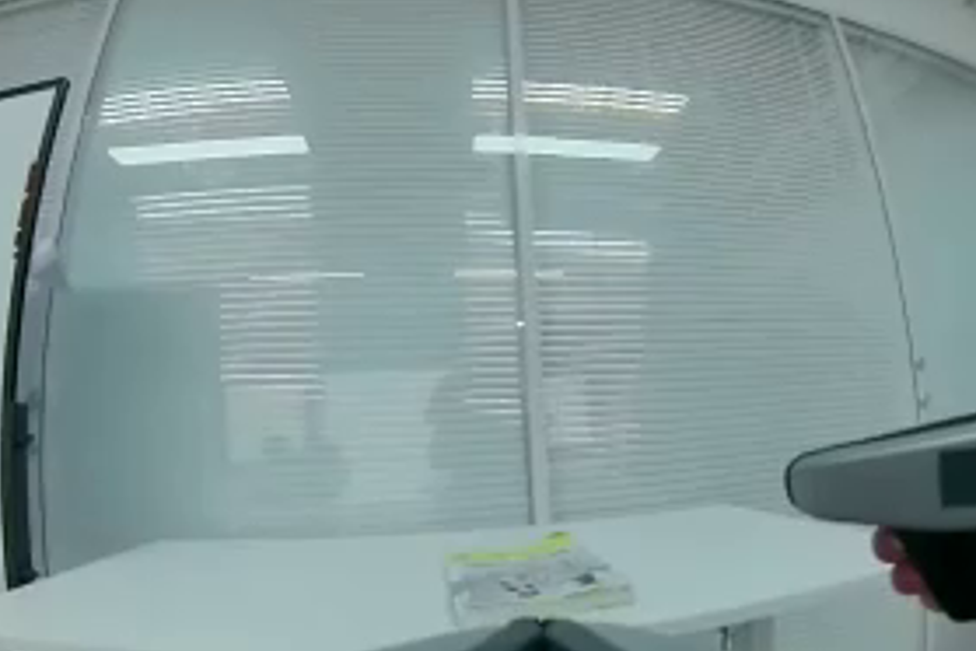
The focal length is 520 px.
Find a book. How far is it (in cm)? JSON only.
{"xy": [536, 579], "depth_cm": 58.8}
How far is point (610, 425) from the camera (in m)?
1.133
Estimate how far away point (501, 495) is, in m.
1.074
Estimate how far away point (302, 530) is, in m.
0.985
